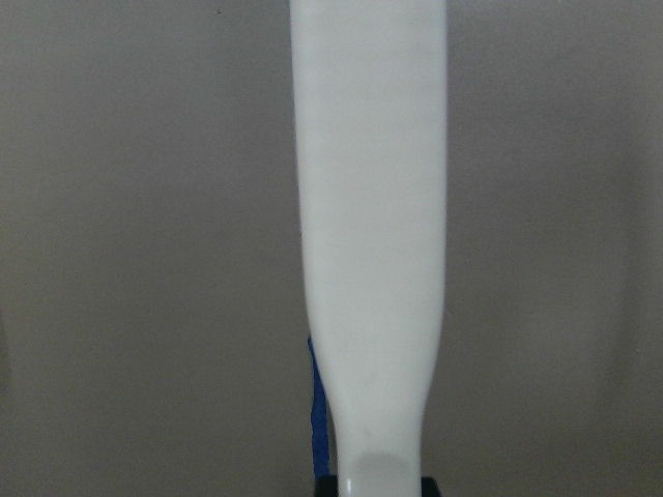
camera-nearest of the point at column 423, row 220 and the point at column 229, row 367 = point at column 423, row 220
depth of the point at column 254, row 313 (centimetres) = 28.7
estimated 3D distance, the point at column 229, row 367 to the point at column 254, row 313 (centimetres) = 3.8
